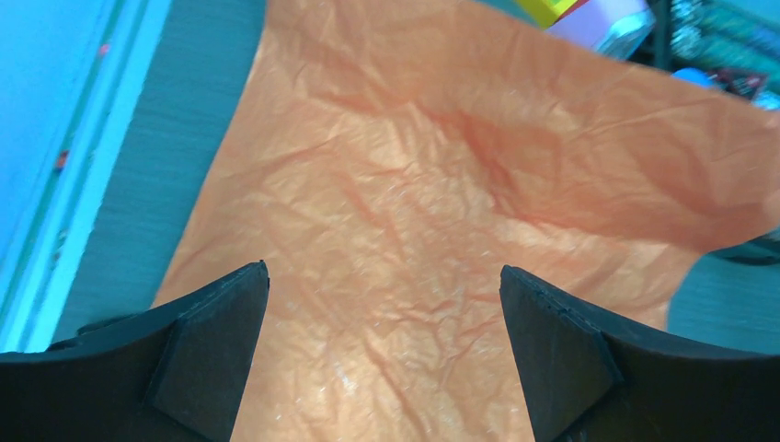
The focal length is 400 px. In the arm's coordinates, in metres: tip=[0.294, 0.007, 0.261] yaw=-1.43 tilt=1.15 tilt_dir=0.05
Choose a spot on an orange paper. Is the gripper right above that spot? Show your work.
Orange paper: pixel (448, 149)
Where the gripper would land: (333, 308)
Gap right in the picture ≈ 0.114 m
Gap up in the picture ≈ 0.164 m
Picture right, in the arm's axes = (cos(yaw), sin(yaw)) = (cos(-1.43), sin(-1.43)) = (0.140, -0.990)
Picture up, in the arm's axes = (-sin(yaw), cos(yaw)) = (0.990, 0.140)
Move = gap right × picture right + gap up × picture up = 0.114 × (0.140, -0.990) + 0.164 × (0.990, 0.140) = (0.178, -0.090) m
New position = tip + move = (0.294, 0.007) + (0.178, -0.090) = (0.472, -0.083) m
Distance to move = √(0.178² + (-0.090)²) = 0.199 m
Lined up (within 0.02 m)? 0.199 ≥ 0.02, so no
